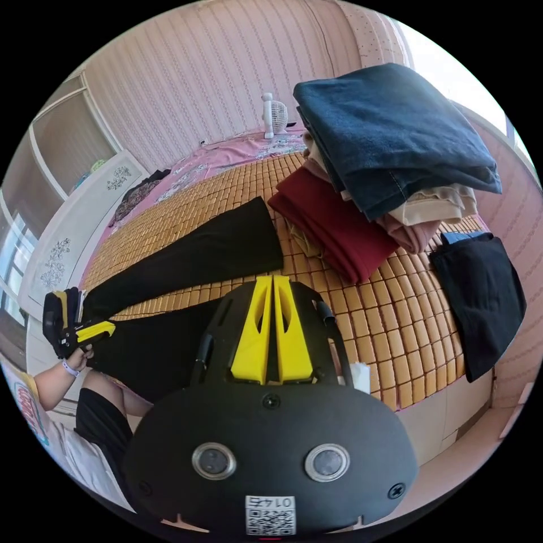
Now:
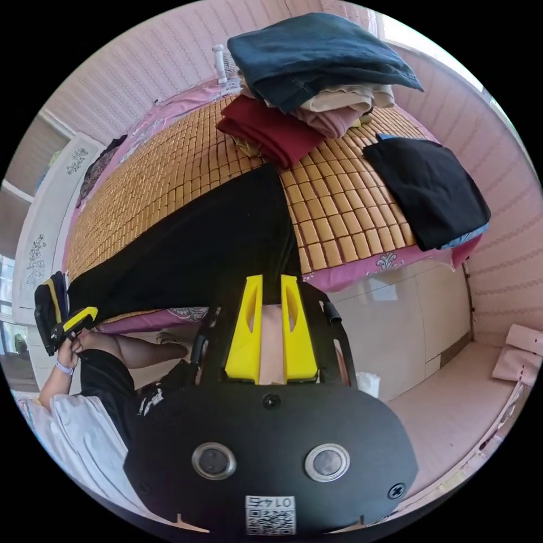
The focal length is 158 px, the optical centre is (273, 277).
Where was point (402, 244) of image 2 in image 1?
[453, 379]
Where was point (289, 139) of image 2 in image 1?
[365, 252]
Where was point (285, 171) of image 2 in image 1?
[351, 286]
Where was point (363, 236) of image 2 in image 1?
[422, 380]
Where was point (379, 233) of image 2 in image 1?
[437, 374]
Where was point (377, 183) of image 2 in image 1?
[443, 307]
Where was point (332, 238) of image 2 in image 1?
[393, 386]
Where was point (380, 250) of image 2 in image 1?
[433, 392]
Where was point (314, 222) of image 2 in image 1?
[378, 366]
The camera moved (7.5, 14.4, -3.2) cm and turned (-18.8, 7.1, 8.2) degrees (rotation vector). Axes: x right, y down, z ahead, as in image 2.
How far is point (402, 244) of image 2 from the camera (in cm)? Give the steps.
Match in image 1: (453, 379)
Lens distortion: too large to triangulate
Depth by eye: about 24.1 cm
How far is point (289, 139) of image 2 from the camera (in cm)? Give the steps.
Match in image 1: (365, 252)
Lens distortion: too large to triangulate
Depth by eye: about 24.9 cm
